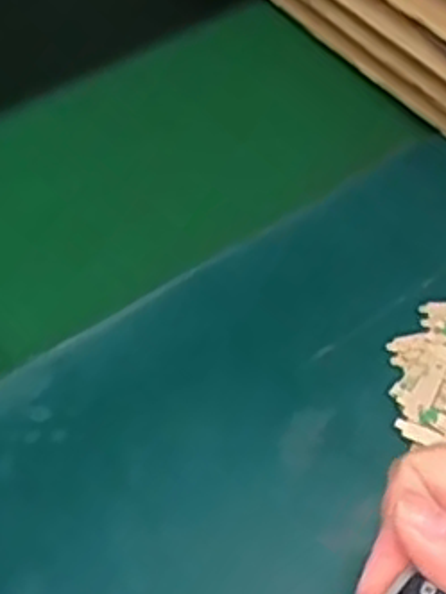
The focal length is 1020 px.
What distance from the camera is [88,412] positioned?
371 mm

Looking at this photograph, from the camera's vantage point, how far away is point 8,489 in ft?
1.17

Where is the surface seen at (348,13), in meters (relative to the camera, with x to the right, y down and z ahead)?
(0.059, -0.134, 0.473)

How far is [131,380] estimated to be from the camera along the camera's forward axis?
0.38 meters

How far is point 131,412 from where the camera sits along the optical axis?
0.37m

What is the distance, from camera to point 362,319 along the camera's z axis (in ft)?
1.28

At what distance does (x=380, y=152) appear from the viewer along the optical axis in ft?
1.49

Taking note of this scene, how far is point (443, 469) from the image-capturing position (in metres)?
0.28

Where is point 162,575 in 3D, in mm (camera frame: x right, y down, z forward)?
(-18, 87, 333)

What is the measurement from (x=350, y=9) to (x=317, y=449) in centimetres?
22.1

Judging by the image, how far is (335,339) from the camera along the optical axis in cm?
38.6

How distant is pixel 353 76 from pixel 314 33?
3.4 cm

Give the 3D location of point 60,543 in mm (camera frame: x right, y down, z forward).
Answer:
(-52, 79, 344)

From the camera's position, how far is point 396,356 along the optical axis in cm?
37.7
